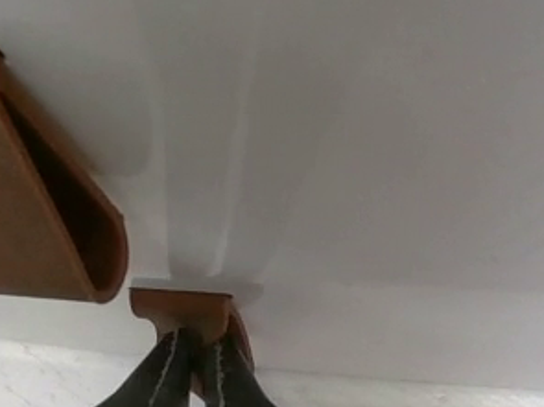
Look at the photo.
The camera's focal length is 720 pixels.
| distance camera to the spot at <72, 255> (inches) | 3.0 |
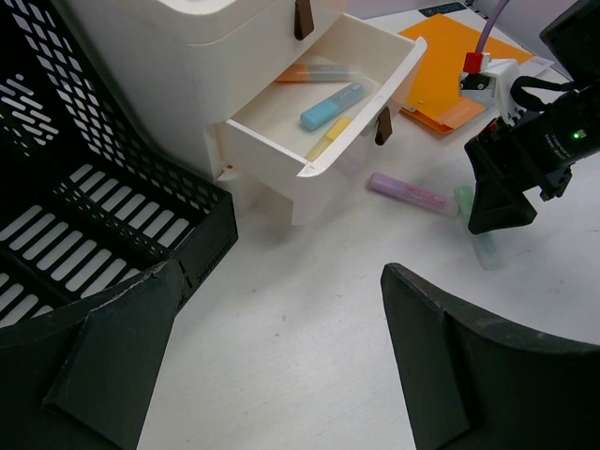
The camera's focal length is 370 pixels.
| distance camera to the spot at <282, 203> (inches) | 18.7 |
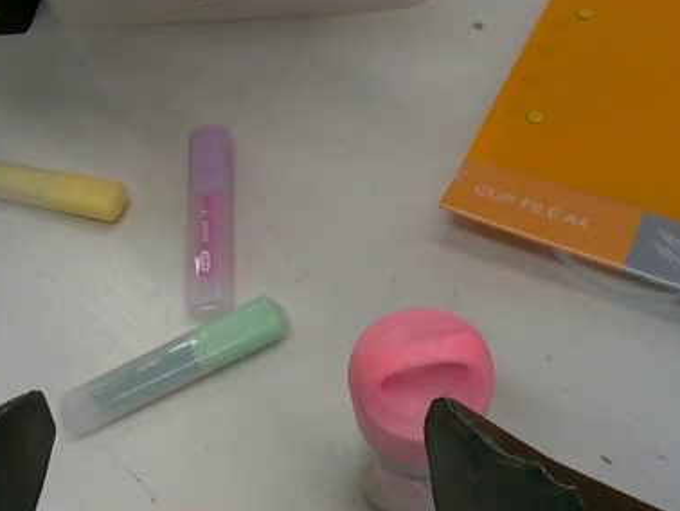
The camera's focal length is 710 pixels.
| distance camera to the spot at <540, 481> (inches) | 3.8 |
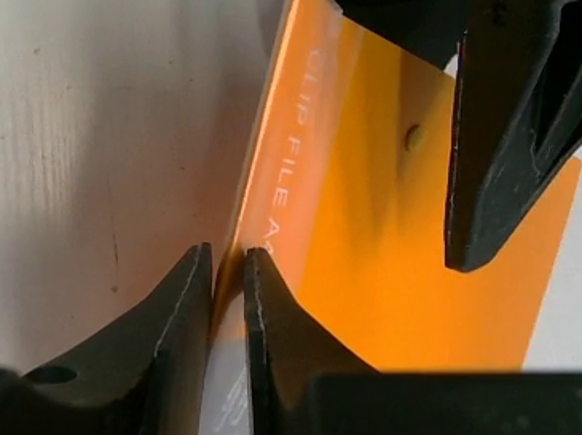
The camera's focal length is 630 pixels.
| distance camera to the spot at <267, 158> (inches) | 5.8 |
